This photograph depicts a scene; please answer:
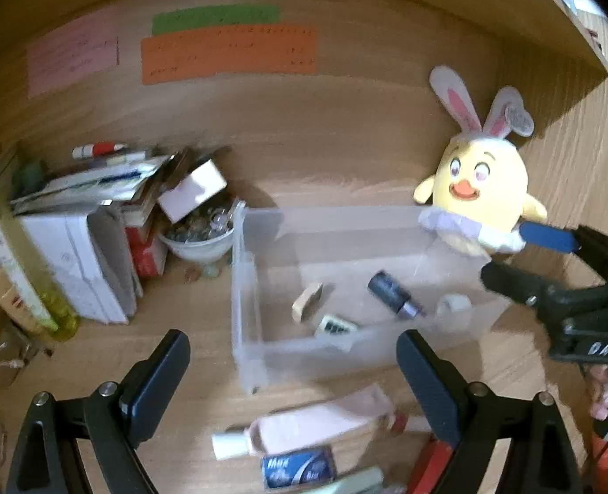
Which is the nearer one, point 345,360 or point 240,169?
point 345,360

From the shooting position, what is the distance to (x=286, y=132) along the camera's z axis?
32.5cm

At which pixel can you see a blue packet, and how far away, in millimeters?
(297, 467), 146 millimeters

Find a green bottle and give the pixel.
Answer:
[15, 246]

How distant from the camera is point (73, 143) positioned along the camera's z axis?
23.8 centimetres

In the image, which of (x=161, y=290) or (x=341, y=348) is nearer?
(x=341, y=348)

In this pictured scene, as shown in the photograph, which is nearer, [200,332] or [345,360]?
[345,360]

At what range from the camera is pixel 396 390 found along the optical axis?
0.205 metres

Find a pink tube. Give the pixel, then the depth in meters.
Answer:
[316,422], 0.174 meters

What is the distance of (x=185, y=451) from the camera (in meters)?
0.149

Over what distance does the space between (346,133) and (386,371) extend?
0.968ft

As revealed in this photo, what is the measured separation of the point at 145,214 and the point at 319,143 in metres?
0.234

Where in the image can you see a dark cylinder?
(395, 296)

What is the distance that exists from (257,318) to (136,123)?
0.274m

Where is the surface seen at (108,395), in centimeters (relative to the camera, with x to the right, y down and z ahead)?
(-5.8, 4.4, 5.6)

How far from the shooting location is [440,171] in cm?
35.9

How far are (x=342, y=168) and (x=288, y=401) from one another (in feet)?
1.008

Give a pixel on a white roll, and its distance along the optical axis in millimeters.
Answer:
(455, 303), 239 millimeters

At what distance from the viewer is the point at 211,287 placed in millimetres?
289

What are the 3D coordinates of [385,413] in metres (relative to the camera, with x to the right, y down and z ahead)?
(0.069, 0.136, 0.185)

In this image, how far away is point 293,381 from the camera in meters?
0.207

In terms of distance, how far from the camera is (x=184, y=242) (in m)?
0.268

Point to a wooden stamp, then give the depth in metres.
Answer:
(307,302), 0.247 metres
